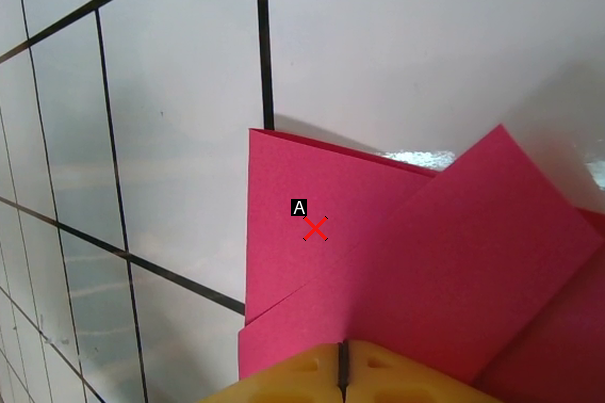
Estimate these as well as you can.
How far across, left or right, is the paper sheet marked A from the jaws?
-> 0.6 centimetres left
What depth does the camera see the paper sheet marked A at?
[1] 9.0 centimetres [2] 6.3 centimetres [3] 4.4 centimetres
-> 1
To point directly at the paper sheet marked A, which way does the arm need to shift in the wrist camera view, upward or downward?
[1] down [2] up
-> 2
